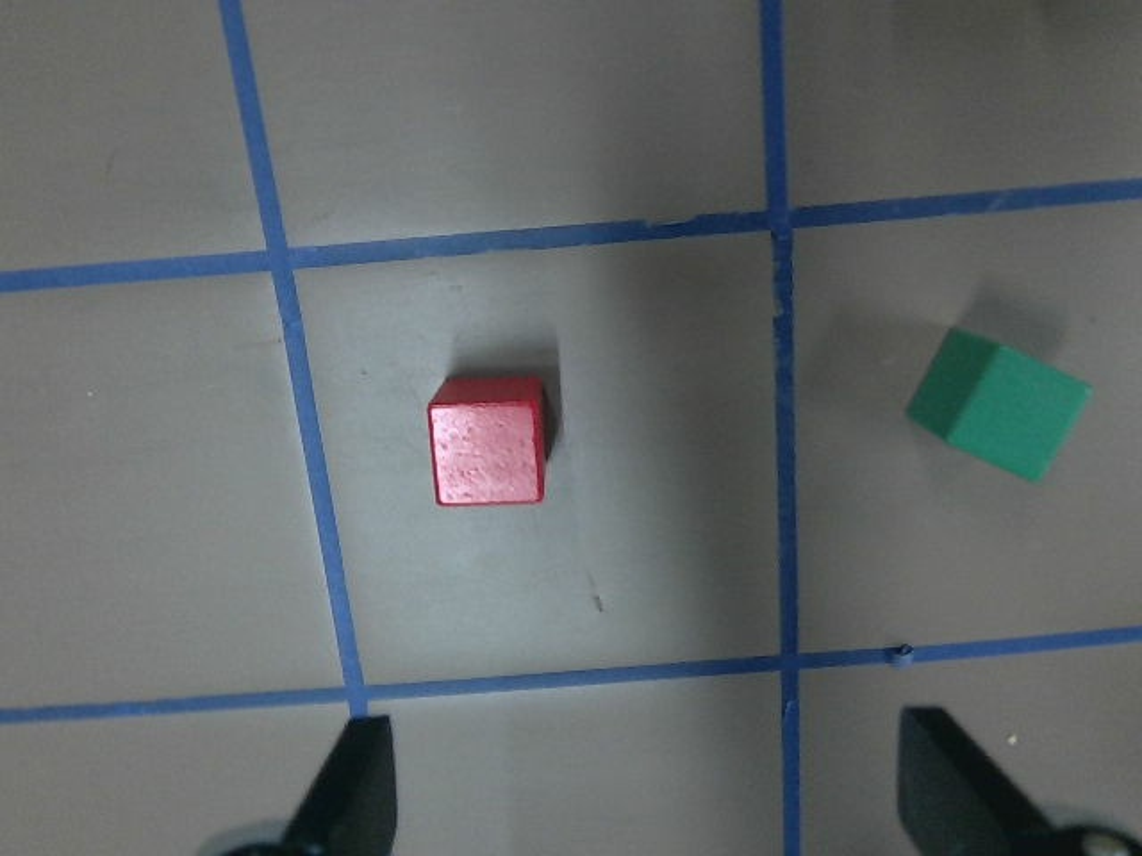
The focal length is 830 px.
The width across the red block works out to 4.9 cm.
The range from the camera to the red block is 36.6 cm.
